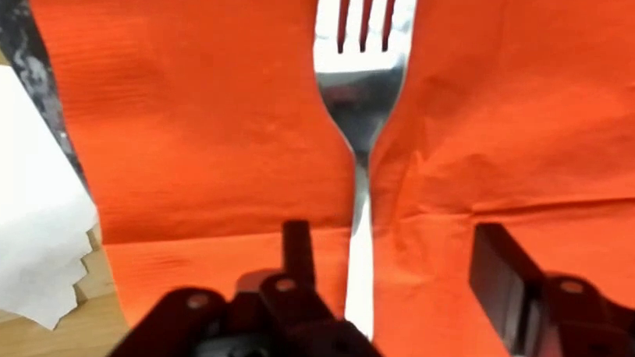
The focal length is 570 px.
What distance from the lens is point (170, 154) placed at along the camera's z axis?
175mm

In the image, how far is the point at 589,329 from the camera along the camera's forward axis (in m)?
0.104

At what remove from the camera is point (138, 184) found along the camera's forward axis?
0.587 ft

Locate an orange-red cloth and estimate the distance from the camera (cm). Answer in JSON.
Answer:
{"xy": [193, 112], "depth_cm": 16.9}

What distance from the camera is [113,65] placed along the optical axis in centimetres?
15.8

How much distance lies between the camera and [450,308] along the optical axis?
0.221m

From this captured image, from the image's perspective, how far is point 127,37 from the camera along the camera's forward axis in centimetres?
15.5

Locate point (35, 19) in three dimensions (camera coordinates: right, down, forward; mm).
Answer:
(-74, -42, 149)

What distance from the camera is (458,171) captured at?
0.188 metres

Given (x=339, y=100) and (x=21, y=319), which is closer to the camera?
(x=339, y=100)

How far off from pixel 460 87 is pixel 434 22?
0.022 m

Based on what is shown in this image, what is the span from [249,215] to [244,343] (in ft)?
0.258

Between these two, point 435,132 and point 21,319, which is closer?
point 435,132

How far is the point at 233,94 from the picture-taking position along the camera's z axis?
0.167m

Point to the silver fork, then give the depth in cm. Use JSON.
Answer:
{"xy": [361, 104], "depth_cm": 16.8}

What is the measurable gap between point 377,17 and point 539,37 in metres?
0.048

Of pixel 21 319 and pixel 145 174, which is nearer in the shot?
pixel 145 174

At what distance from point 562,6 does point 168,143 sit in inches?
4.67

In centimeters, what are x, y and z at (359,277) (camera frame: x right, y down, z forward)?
(1.5, 3.5, 20.1)
